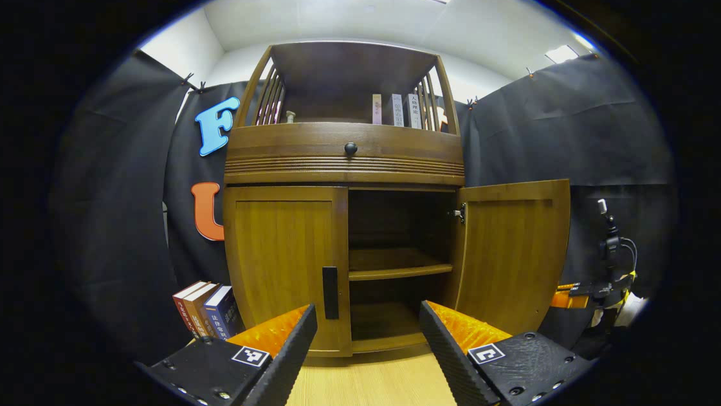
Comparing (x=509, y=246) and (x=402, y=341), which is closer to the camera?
(x=509, y=246)

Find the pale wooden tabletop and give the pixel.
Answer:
(367,394)

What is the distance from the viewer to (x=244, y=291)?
1.206 ft

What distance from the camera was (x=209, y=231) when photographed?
72.9 centimetres

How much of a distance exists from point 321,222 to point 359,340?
0.430 metres

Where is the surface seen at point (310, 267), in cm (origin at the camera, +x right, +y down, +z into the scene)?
(-10.4, 14.8, 39.3)

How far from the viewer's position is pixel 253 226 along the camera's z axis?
0.372 metres

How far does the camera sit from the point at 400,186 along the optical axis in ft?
1.382

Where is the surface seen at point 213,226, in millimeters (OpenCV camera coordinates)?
(-654, 103, 736)

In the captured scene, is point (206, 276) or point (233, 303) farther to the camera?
point (206, 276)

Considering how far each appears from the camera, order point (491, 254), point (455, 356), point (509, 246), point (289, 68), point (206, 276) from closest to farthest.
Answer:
point (455, 356) → point (509, 246) → point (491, 254) → point (289, 68) → point (206, 276)

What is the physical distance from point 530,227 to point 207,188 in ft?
3.540

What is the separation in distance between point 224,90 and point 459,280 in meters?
1.358

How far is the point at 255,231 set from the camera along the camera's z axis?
37.3 centimetres

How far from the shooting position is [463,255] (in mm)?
406

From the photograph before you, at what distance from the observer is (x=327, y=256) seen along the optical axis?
0.399m

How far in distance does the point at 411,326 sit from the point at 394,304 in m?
0.184

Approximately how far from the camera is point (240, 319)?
18.20 inches
